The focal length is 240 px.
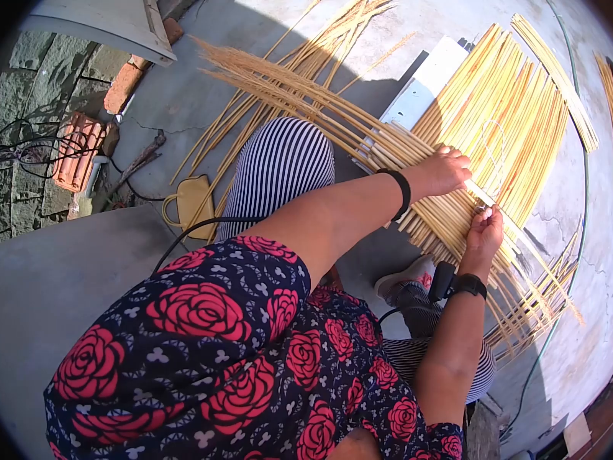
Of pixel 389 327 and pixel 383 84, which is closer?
pixel 383 84

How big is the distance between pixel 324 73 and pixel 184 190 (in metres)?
0.584

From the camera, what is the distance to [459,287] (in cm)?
32.9

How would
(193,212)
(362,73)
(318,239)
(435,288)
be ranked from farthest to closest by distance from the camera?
(193,212) → (362,73) → (435,288) → (318,239)

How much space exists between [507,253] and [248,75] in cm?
69.4

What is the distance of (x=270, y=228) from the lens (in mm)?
196

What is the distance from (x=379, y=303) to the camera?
75.4 centimetres

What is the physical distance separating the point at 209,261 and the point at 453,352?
1.099 ft

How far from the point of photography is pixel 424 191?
344 mm

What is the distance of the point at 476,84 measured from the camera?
1.133 ft

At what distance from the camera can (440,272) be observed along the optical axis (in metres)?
0.359

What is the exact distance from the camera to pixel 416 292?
0.576 metres

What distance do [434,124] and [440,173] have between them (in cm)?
12.9

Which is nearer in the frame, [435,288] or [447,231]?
[435,288]

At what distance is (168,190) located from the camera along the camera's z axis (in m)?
0.764

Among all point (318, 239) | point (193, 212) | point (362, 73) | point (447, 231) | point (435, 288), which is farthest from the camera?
point (193, 212)

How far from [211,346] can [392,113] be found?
470mm

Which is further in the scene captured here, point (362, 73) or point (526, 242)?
point (362, 73)

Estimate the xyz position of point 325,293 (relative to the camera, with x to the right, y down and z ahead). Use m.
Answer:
(0.028, 0.092, 0.335)

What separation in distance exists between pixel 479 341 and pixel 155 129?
3.666 ft

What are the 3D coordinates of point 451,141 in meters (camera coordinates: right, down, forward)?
(0.292, -0.184, 0.391)

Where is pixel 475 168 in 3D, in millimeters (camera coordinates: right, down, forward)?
(357, -133, 393)

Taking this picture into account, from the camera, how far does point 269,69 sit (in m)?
0.390
